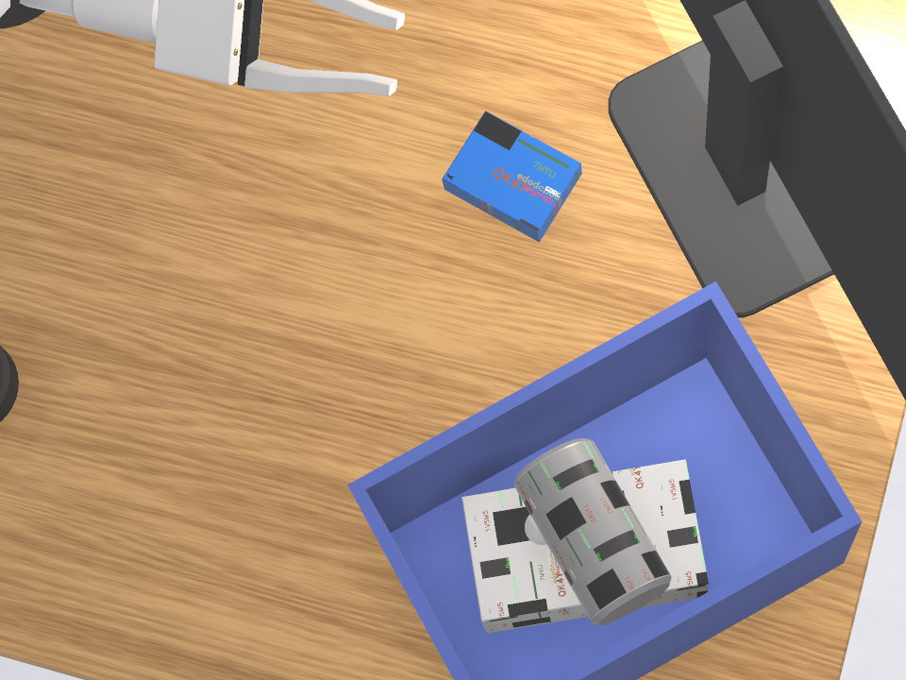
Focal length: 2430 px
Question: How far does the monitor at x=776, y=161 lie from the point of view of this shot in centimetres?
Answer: 183 cm

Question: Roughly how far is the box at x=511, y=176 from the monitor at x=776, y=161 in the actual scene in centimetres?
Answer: 22 cm

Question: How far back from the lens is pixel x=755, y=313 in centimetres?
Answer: 190 cm

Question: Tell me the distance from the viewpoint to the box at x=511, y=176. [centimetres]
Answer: 192 cm

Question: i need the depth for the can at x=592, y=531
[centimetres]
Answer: 172 cm

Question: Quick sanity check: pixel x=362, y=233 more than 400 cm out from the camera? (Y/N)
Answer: N

